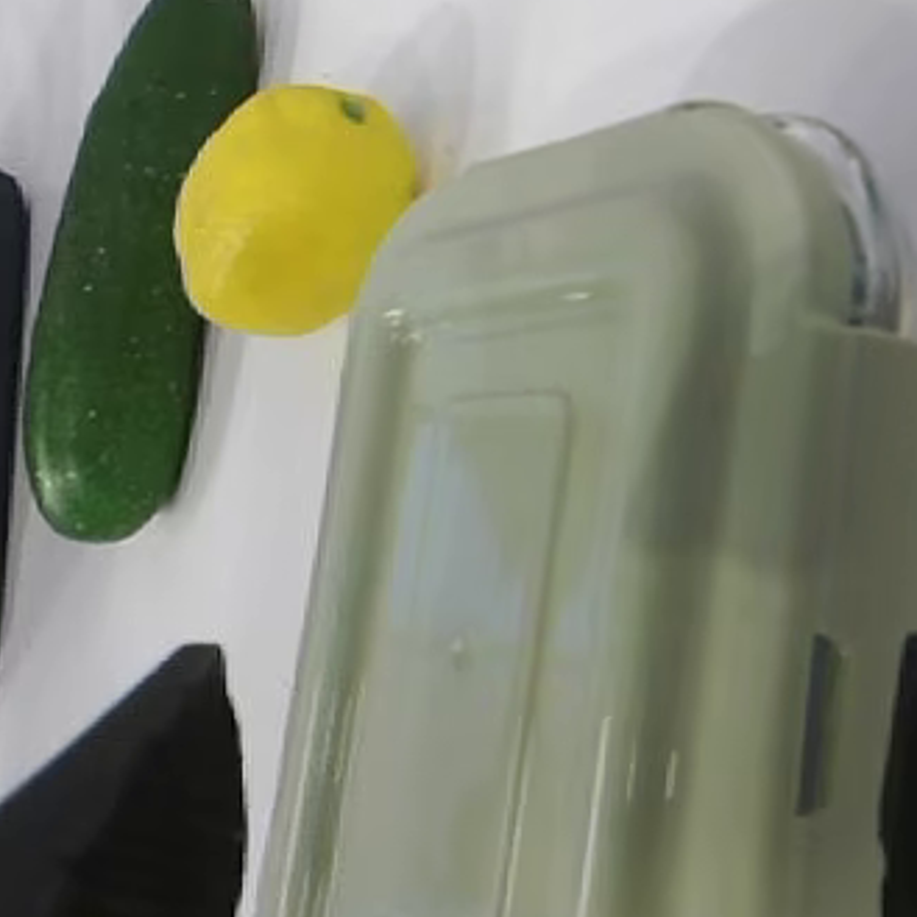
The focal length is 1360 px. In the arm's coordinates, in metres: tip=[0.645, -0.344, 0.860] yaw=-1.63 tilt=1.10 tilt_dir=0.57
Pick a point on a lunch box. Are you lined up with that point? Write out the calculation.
Lunch box: pixel (614, 667)
Spot straight below the gripper: (730, 758)
Gap right in the image ≈ -0.013 m
Gap up in the image ≈ 0.010 m
Image right, in the arm's axes = (cos(yaw), sin(yaw)) = (cos(-1.63), sin(-1.63)) = (-0.059, -0.998)
Image up, in the arm's axes = (-sin(yaw), cos(yaw)) = (0.998, -0.059)
Move = gap right · image right + gap up · image up = -0.013 · (-0.059, -0.998) + 0.010 · (0.998, -0.059) = (0.011, 0.012) m
New position = tip + move = (0.645, -0.344) + (0.011, 0.012) = (0.656, -0.332) m
Distance to move = √(0.011² + 0.012²) = 0.016 m
Lined up (within 0.02 m)? 0.016 < 0.02, so yes
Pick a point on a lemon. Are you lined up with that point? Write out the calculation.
Lemon: pixel (291, 204)
Spot straight below the gripper: (730, 758)
Gap right in the image ≈ -0.132 m
Gap up in the image ≈ 0.133 m
Image right, in the arm's axes = (cos(yaw), sin(yaw)) = (cos(-1.63), sin(-1.63)) = (-0.059, -0.998)
Image up, in the arm's axes = (-sin(yaw), cos(yaw)) = (0.998, -0.059)
Move = gap right · image right + gap up · image up = -0.132 · (-0.059, -0.998) + 0.133 · (0.998, -0.059) = (0.141, 0.124) m
New position = tip + move = (0.645, -0.344) + (0.141, 0.124) = (0.786, -0.220) m
Distance to move = √(0.141² + 0.124²) = 0.188 m
Lined up (within 0.02 m)? 0.188 ≥ 0.02, so no
